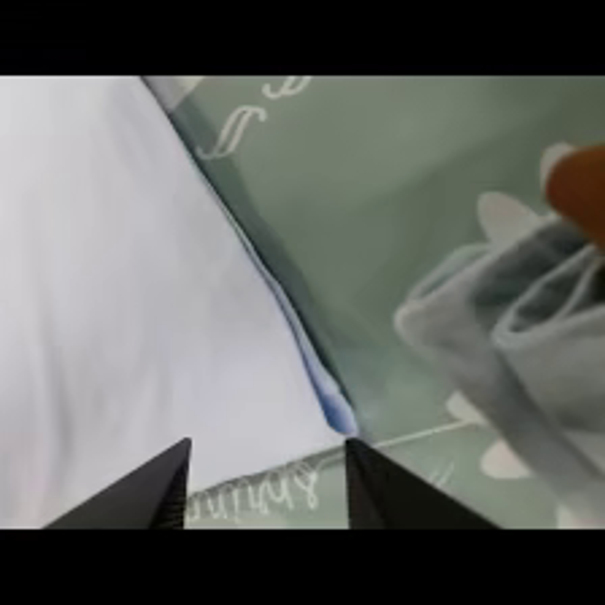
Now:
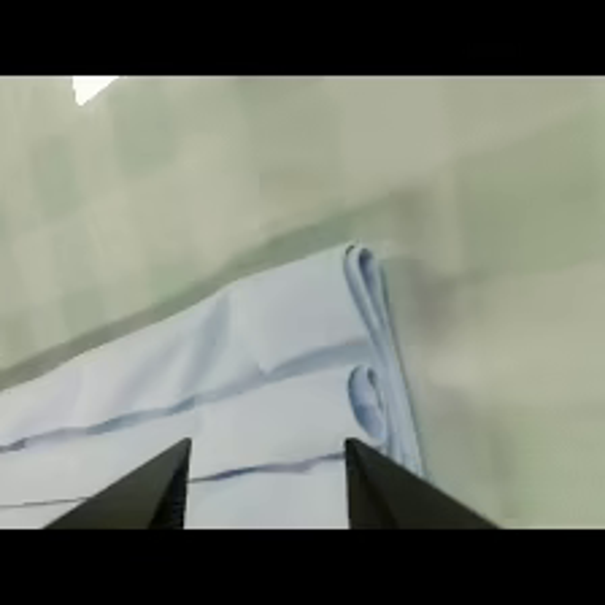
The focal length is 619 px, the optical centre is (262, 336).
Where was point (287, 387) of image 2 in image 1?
out of view
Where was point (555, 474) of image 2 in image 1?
out of view
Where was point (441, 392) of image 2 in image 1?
out of view
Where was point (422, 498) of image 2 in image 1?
on the gripper
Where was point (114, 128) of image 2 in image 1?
out of view
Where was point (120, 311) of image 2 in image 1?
out of view
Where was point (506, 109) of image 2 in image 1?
out of view
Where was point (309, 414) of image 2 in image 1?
out of view
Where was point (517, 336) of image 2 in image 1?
out of view
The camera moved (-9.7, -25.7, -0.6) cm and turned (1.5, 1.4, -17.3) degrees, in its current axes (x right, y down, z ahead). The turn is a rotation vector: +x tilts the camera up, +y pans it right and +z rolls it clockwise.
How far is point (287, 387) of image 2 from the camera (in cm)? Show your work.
Match in image 1: out of view, so can't triangulate
Depth ≈ 25.9 cm
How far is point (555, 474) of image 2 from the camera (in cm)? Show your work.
Match in image 1: out of view, so can't triangulate
Depth ≈ 19.4 cm
